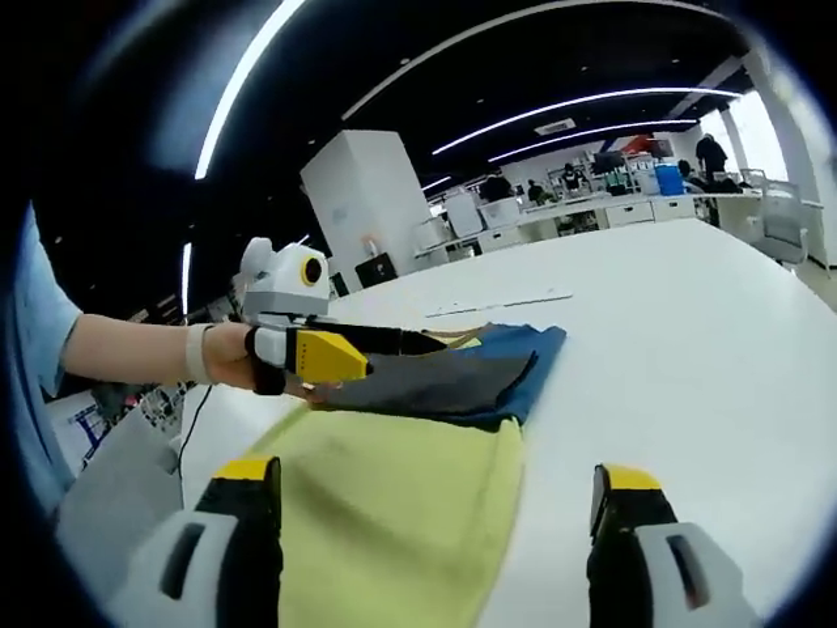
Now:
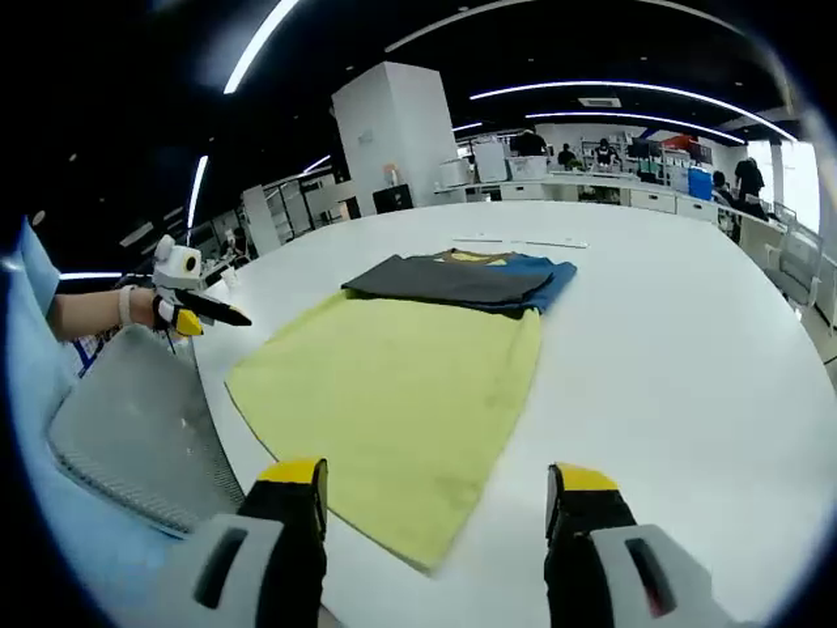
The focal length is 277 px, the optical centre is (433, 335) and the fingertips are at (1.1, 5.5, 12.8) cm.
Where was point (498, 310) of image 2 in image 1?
[471, 422]
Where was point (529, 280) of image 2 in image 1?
[507, 368]
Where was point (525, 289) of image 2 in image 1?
[500, 388]
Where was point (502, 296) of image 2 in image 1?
[474, 401]
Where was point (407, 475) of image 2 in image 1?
out of view
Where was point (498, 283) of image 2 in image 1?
[472, 378]
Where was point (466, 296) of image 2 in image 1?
[434, 404]
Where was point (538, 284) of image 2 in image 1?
[516, 375]
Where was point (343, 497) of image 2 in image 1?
out of view
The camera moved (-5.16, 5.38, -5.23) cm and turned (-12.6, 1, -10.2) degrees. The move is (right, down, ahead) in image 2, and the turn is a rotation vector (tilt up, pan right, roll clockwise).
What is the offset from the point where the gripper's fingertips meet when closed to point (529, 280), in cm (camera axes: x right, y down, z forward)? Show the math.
Same point in image 1: (507, 368)
Lens distortion: too large to triangulate
Estimated depth ~ 32.2 cm
Right of the camera ~ 11.7 cm
Down from the camera ~ -6.8 cm
Offset = (right, down, depth) - fingertips = (11.7, -6.8, 32.2) - (1.1, 5.5, 12.8) = (10.6, -12.3, 19.4) cm
Would closing now pinch that exact spot? no
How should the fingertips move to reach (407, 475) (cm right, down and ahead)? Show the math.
Same point in image 1: out of view, so can't triangulate
Estimated depth ~ 15.6 cm
Right of the camera ~ -1.7 cm
Down from the camera ~ 8.7 cm
Offset = (right, down, depth) - fingertips = (-1.7, 8.7, 15.6) - (1.1, 5.5, 12.8) = (-2.8, 3.2, 2.8) cm
Would closing now pinch that exact spot? no
